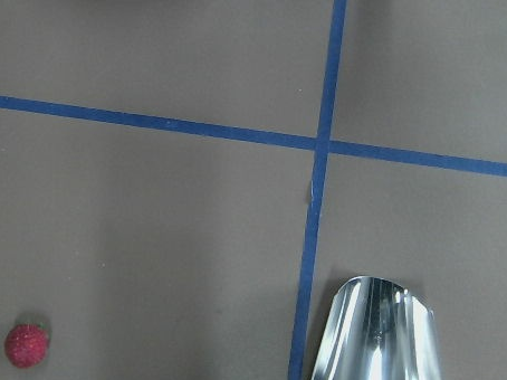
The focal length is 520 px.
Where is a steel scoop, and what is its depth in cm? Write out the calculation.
Pixel: (380, 333)
Edge pixels: (325, 330), (434, 330)
Apparent size = 434 - 325 = 109 px
Real size ~ 7.9 cm
Depth = focal length * real size / apparent size = 520 * 7.9 / 109 = 37.7 cm
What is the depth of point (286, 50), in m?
0.414
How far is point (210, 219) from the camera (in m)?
0.406
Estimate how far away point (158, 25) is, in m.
0.425
